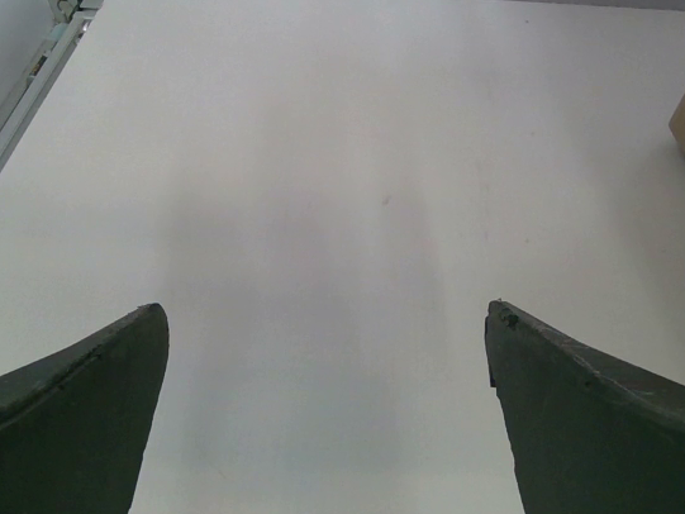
When pixel [39, 53] and pixel [274, 363] are compared by distance to the camera, the closer is pixel [274, 363].
In this image, the depth of pixel [63, 414] is roughly 9 centimeters.
In the depth comparison of pixel [252, 426] and pixel [115, 325], the closer one is pixel [115, 325].
Pixel [258, 1] sits 48 centimeters from the camera.
